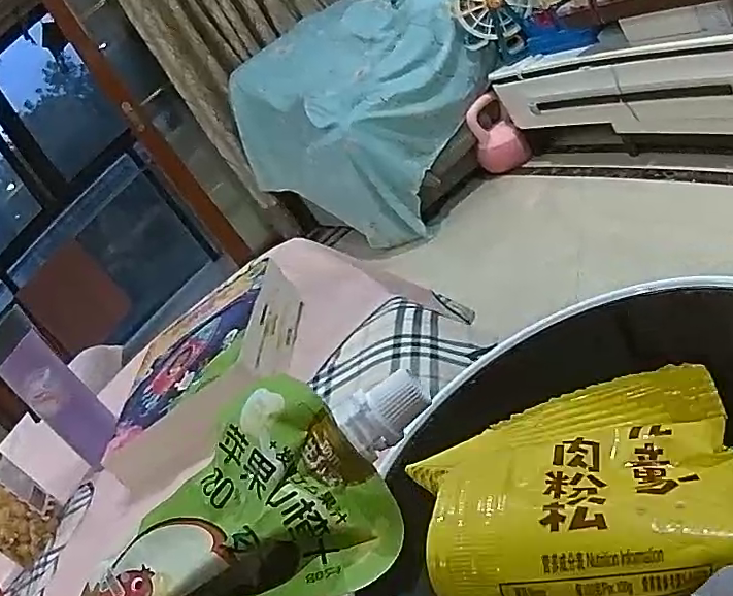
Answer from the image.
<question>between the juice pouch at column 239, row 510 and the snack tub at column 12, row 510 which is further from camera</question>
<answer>the snack tub</answer>
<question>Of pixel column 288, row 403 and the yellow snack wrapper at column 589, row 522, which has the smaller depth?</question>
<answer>the yellow snack wrapper at column 589, row 522</answer>
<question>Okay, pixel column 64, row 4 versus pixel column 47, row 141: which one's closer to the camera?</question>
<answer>pixel column 64, row 4</answer>
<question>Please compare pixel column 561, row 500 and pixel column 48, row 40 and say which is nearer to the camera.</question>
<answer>pixel column 561, row 500</answer>
